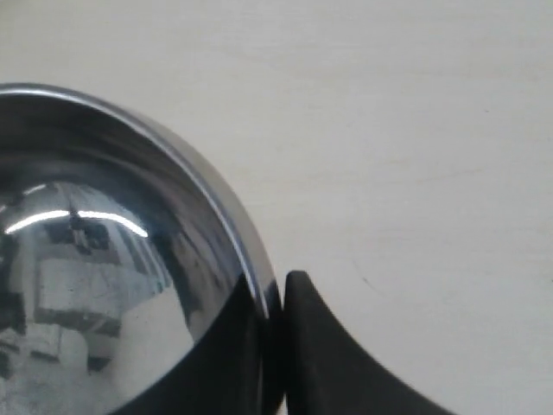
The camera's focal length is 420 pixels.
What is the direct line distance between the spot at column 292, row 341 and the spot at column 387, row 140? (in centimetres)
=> around 15.4 cm
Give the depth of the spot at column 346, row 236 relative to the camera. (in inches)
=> around 8.7 in
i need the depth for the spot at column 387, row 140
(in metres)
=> around 0.219 m
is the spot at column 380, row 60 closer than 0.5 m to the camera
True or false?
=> true
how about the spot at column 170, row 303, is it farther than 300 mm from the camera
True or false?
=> false
